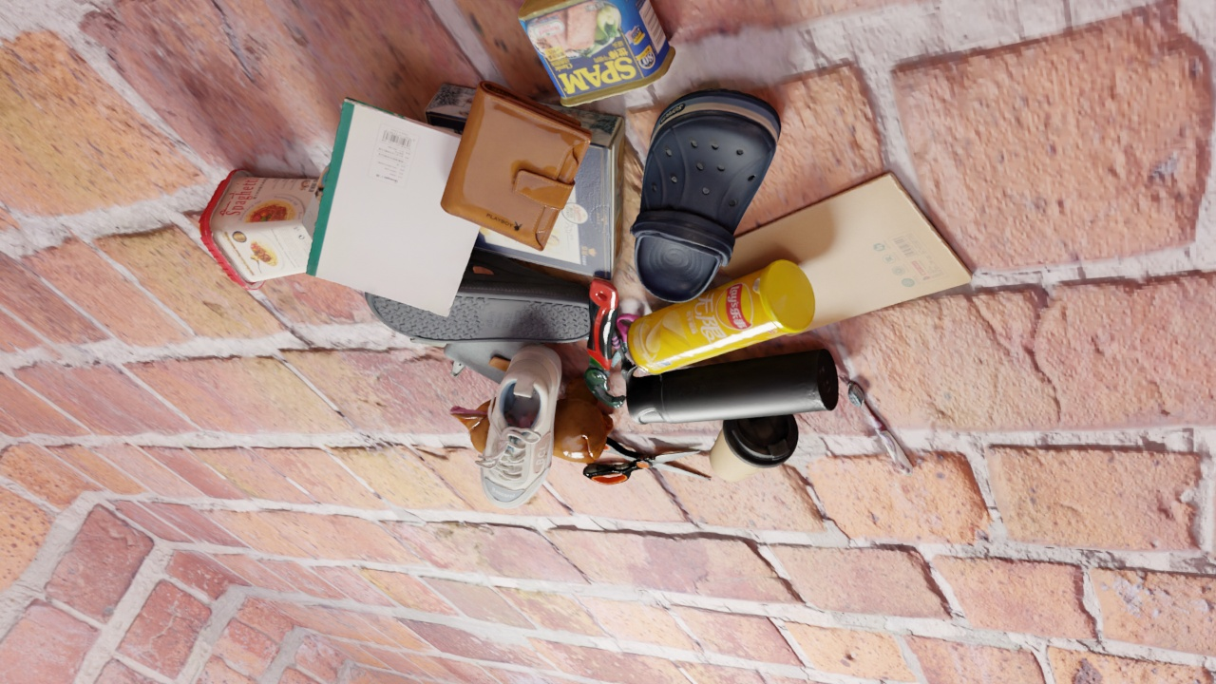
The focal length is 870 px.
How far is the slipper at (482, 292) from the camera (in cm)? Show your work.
Edges: (364, 297), (589, 296)
True size across the line of sight ≈ 25.5 cm
Size in pixels = √((589 − 364)² + (297 − 296)²) = 225 px
Distance = focal length × true size / size in pixels = 870 × 25.5 / 225 = 98.6 cm
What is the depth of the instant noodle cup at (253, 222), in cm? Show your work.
Edges: (198, 220), (316, 220)
True size across the line of sight ≈ 13.5 cm
Size in pixels = 316 − 198 = 118 px
Distance = focal length × true size / size in pixels = 870 × 13.5 / 118 = 99.5 cm
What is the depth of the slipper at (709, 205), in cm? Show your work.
Edges: (737, 90), (654, 296)
True size across the line of sight ≈ 20.1 cm
Size in pixels = √((737 − 654)² + (296 − 90)²) = 222 px
Distance = focal length × true size / size in pixels = 870 × 20.1 / 222 = 78.8 cm
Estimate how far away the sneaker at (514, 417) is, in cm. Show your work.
Edges: (540, 345), (504, 508)
True size across the line of sight ≈ 20.3 cm
Size in pixels = √((540 − 504)² + (508 − 345)²) = 167 px
Distance = focal length × true size / size in pixels = 870 × 20.3 / 167 = 105.8 cm
